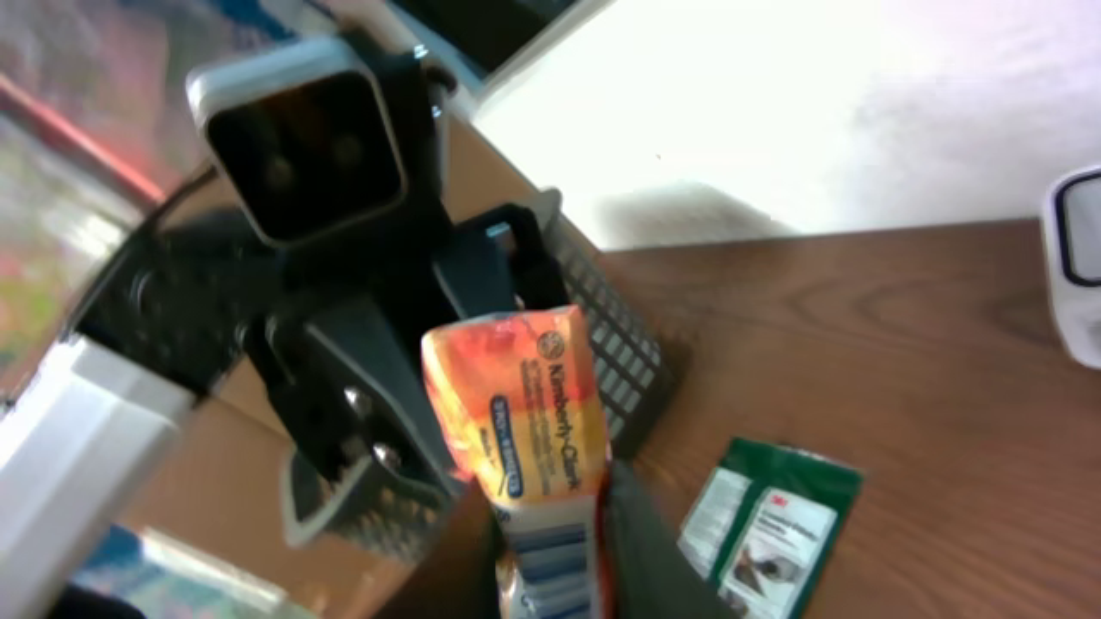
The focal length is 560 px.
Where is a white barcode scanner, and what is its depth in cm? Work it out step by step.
Location: (1072, 207)
Edges: (1070, 174), (1070, 355)
Span in the image = 355 - 174 = 181 px
Real span ≈ 12.6 cm
Depth = focal length * real span / span in the image = 560 * 12.6 / 181 = 39.0 cm
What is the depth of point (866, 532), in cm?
42.5
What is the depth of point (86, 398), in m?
0.218
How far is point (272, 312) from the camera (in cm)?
16.7
